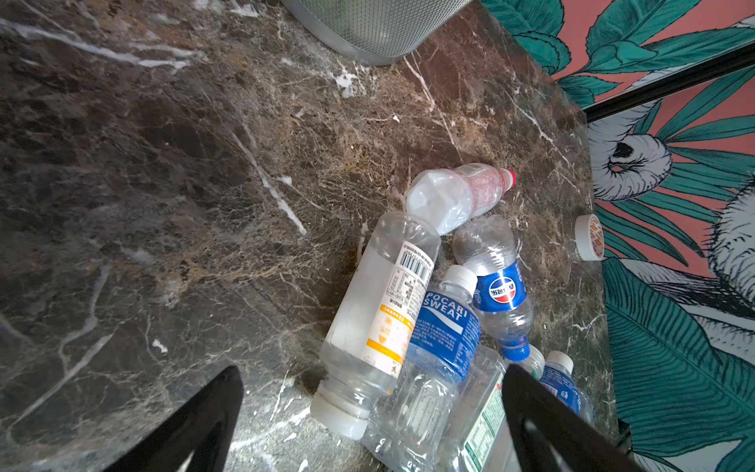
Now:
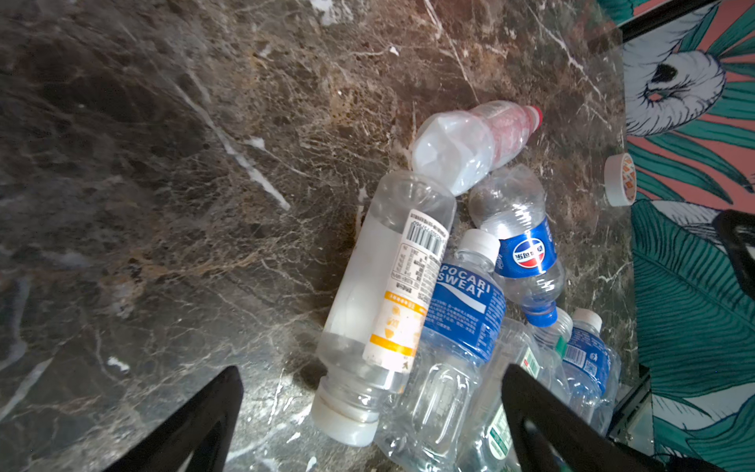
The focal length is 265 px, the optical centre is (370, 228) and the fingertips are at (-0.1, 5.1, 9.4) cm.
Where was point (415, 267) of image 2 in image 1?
[405, 287]
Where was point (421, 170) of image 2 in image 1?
[413, 212]
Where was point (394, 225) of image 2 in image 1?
[389, 256]
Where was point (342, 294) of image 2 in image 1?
[343, 308]
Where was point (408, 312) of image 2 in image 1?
[398, 323]
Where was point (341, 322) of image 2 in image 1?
[342, 330]
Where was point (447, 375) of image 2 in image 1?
[429, 385]
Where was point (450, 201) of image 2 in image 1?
[436, 239]
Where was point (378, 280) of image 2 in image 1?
[374, 297]
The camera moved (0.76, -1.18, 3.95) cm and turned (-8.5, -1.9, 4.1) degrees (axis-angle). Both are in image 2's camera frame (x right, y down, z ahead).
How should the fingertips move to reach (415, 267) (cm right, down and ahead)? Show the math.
Same point in image 1: (405, 287)
Lens distortion: small
Corrected for the turn = (405, 287) rotated by (8.5, 1.9, -4.1) degrees = (416, 244)
Shift in y = 244 - 267 = -23 px
Pixels from centre = 244 - 228 = 16 px
Depth = (focal length * move down - pixels from centre * move ahead) / shift = (265 * (-1.18) - 16 * 3.95) / (-23) = (-312.7 - 63.2) / (-23) = -375.9 / (-23) = 16.3 cm
Right of the camera = (x - centre x) * depth / focal length = (415 - 370) * 16.3 / 265 = 2.8 cm
Down from the camera = (y - centre y) * depth / focal length = (267 - 228) * 16.3 / 265 = 2.4 cm
Offset = (right, down, depth) - fingertips = (2.8, 2.4, 16.3) - (-0.1, 5.1, 9.4) = (2.9, -2.7, 6.9) cm
Would closing now pinch that exact spot? no
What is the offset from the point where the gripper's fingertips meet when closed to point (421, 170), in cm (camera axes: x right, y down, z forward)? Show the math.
Same point in image 1: (413, 212)
Lens distortion: small
Corrected for the turn = (413, 212) rotated by (8.5, 1.9, -4.1) degrees = (420, 168)
Shift in y = 168 - 170 = -2 px, too small to triangulate
Depth by eye ~ 19.9 cm
Right of the camera ~ 3.8 cm
Down from the camera ~ -4.1 cm
Offset = (right, down, depth) - fingertips = (3.8, -4.1, 19.9) - (-0.1, 5.1, 9.4) = (3.9, -9.2, 10.5) cm
Would closing now pinch that exact spot? no
